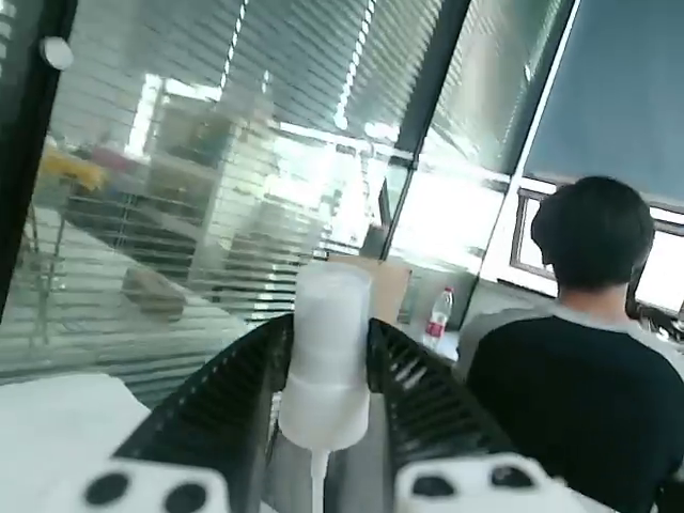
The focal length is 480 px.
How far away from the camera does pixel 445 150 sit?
1440mm

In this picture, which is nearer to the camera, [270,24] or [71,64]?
[71,64]

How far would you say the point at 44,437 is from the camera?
0.594m

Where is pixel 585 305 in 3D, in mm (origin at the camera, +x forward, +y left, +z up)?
(808, -412, -92)

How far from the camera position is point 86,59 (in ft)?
2.006

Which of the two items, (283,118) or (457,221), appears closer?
(283,118)

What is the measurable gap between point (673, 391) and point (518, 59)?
52.14 inches

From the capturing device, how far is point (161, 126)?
0.717 meters

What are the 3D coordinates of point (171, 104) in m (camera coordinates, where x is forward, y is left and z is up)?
(0.720, 0.244, 0.215)

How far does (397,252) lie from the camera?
4.526 ft

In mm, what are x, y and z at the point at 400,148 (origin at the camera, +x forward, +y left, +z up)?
(1256, -165, 263)

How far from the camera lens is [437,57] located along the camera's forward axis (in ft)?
4.198

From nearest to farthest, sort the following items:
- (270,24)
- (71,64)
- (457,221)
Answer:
1. (71,64)
2. (270,24)
3. (457,221)

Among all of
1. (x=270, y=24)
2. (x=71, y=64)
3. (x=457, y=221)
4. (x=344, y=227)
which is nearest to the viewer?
(x=71, y=64)

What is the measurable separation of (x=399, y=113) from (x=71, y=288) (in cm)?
84.2

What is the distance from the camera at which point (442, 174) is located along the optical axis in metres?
1.478

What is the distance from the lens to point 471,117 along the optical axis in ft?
5.018

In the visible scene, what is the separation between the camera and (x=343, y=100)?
3.367 ft

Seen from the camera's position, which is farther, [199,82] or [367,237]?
[367,237]

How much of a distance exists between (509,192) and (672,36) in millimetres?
815

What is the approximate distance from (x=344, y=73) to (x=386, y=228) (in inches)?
17.52

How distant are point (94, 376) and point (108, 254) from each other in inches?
7.99

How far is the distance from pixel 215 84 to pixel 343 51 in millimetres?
330
